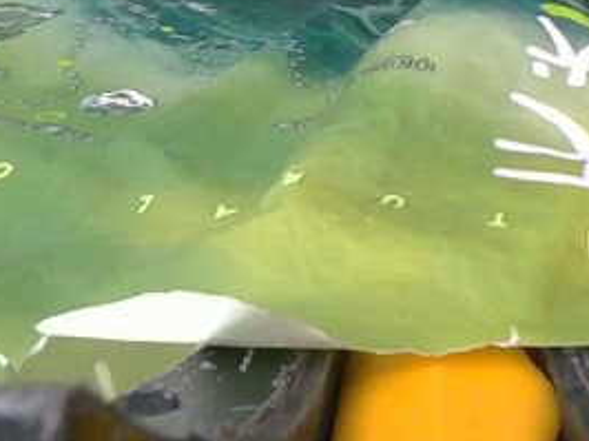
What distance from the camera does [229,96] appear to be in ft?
0.566

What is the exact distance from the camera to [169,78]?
0.182 metres

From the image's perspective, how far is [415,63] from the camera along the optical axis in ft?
0.469

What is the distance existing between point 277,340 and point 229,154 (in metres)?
0.067

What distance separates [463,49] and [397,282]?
0.190 feet

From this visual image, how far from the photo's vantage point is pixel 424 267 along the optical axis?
0.350 ft

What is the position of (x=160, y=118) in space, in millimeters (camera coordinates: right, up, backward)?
(-24, 19, -168)

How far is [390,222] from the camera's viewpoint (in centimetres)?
11.4

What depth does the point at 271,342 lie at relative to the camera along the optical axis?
0.096m

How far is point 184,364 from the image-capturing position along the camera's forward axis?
9.2 centimetres

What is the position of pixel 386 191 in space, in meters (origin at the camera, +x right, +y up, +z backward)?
(0.013, 0.004, -0.119)

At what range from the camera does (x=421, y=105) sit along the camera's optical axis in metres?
0.134

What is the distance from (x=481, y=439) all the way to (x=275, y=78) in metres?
0.110

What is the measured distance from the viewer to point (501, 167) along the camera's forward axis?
12.3 centimetres

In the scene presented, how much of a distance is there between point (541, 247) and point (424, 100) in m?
0.036

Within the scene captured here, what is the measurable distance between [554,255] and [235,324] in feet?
0.134

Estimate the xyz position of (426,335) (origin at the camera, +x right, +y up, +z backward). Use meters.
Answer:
(0.015, -0.013, -0.098)

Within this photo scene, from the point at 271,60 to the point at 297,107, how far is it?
0.068 feet
